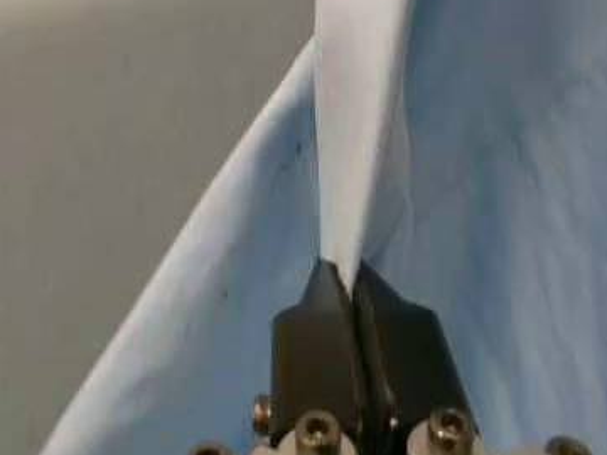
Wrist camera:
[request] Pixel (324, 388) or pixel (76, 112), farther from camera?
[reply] Pixel (76, 112)
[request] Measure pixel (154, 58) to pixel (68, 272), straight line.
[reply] 0.145 m
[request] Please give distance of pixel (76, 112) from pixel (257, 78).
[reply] 0.141 m
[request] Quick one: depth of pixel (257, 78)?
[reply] 0.451 m
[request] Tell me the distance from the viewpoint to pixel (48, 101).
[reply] 0.419 m
